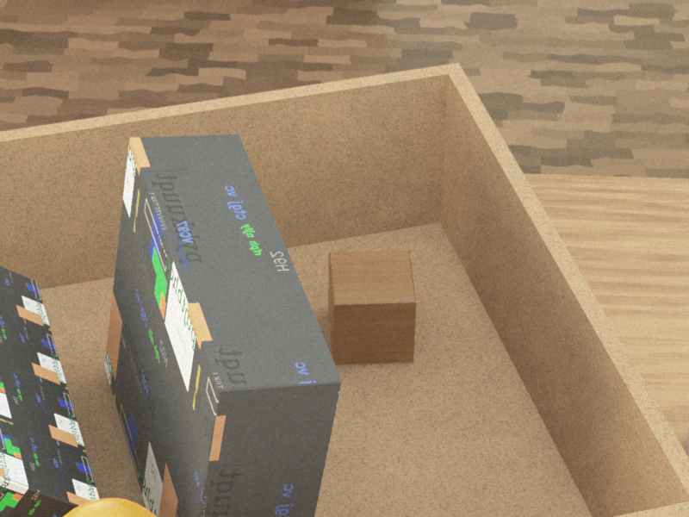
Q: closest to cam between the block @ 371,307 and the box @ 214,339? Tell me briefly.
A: It looks like the box is nearer.
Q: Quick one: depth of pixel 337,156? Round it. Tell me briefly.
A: Around 1.3 metres.
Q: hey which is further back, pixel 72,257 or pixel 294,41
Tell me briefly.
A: I think pixel 294,41.
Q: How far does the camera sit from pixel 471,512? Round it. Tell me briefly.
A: Close to 1.2 metres.
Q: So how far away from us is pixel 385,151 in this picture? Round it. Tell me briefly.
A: The depth is 1.3 metres.
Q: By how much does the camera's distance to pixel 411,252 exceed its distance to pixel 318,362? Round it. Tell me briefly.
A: Pixel 411,252 sits 0.3 metres further back.
